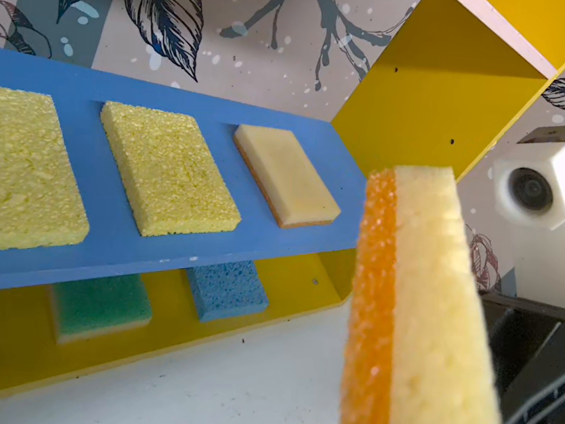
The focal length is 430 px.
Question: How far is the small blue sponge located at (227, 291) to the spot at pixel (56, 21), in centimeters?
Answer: 36.0 centimeters

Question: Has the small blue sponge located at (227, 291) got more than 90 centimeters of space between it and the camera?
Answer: nope

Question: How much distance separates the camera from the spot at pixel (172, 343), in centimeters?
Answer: 46.6 centimeters

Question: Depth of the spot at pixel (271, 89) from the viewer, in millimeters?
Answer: 794 millimeters

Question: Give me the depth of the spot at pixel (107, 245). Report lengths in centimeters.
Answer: 33.1 centimeters

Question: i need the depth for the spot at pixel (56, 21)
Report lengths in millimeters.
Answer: 574 millimeters

